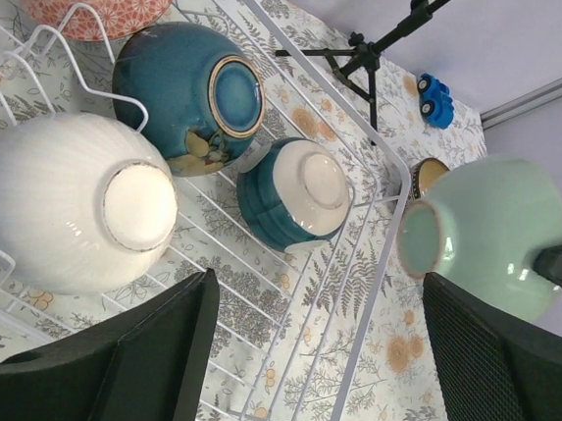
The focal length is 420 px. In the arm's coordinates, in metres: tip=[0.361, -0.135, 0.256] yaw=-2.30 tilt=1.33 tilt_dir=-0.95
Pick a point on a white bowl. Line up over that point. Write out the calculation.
White bowl: at (77, 199)
Where the gripper would land: (105, 335)
Gap right in the image ≈ -0.058 m
Gap up in the image ≈ 0.057 m
Image right, in the arm's axes = (cos(yaw), sin(yaw)) = (cos(-2.30), sin(-2.30)) = (-0.666, -0.746)
Image up, in the arm's axes = (-sin(yaw), cos(yaw)) = (0.746, -0.666)
Move = gap right × image right + gap up × image up = -0.058 × (-0.666, -0.746) + 0.057 × (0.746, -0.666) = (0.081, 0.005) m
New position = tip + move = (0.361, -0.135) + (0.081, 0.005) = (0.442, -0.130) m
Distance to move = √(0.081² + 0.005²) = 0.081 m
Lined up before moving (within 0.02 m)? 0.081 ≥ 0.02, so no
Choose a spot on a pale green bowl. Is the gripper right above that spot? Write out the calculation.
Pale green bowl: at (487, 216)
Where the gripper would land: (105, 335)
Gap right in the image ≈ 0.126 m
Gap up in the image ≈ 0.057 m
Image right, in the arm's axes = (cos(yaw), sin(yaw)) = (cos(-2.30), sin(-2.30)) = (-0.666, -0.746)
Image up, in the arm's axes = (-sin(yaw), cos(yaw)) = (0.746, -0.666)
Move = gap right × image right + gap up × image up = 0.126 × (-0.666, -0.746) + 0.057 × (0.746, -0.666) = (-0.041, -0.132) m
New position = tip + move = (0.361, -0.135) + (-0.041, -0.132) = (0.320, -0.267) m
Distance to move = √((-0.041)² + (-0.132)²) = 0.138 m
Lined up (within 0.02 m)? 0.138 ≥ 0.02, so no
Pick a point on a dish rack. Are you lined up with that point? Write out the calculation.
Dish rack: at (25, 52)
Where the gripper would land: (105, 335)
Gap right in the image ≈ -0.099 m
Gap up in the image ≈ 0.185 m
Image right, in the arm's axes = (cos(yaw), sin(yaw)) = (cos(-2.30), sin(-2.30)) = (-0.666, -0.746)
Image up, in the arm's axes = (-sin(yaw), cos(yaw)) = (0.746, -0.666)
Move = gap right × image right + gap up × image up = -0.099 × (-0.666, -0.746) + 0.185 × (0.746, -0.666) = (0.204, -0.049) m
New position = tip + move = (0.361, -0.135) + (0.204, -0.049) = (0.565, -0.184) m
Distance to move = √(0.204² + (-0.049)²) = 0.210 m
Lined up (within 0.02 m)? 0.210 ≥ 0.02, so no
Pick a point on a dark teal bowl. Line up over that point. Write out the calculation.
Dark teal bowl: at (184, 71)
Where the gripper would land: (105, 335)
Gap right in the image ≈ -0.012 m, ignoring height (the point only appears right of the landing spot because of the viewpoint)
Gap up in the image ≈ 0.168 m
Image right, in the arm's axes = (cos(yaw), sin(yaw)) = (cos(-2.30), sin(-2.30)) = (-0.666, -0.746)
Image up, in the arm's axes = (-sin(yaw), cos(yaw)) = (0.746, -0.666)
Move = gap right × image right + gap up × image up = -0.012 × (-0.666, -0.746) + 0.168 × (0.746, -0.666) = (0.133, -0.103) m
New position = tip + move = (0.361, -0.135) + (0.133, -0.103) = (0.494, -0.238) m
Distance to move = √(0.133² + (-0.103)²) = 0.168 m
Lined up before moving (within 0.02 m)? 0.168 ≥ 0.02, so no
